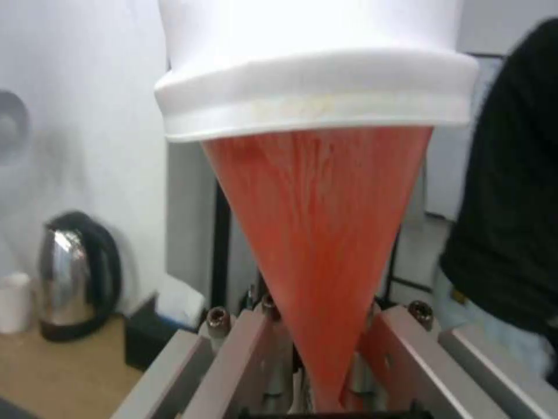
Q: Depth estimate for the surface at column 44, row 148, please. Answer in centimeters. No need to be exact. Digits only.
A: 81
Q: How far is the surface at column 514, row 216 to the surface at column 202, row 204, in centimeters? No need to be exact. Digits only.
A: 86
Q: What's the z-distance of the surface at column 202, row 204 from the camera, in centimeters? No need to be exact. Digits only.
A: 85
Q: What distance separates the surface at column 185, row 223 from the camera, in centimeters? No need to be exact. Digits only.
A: 79
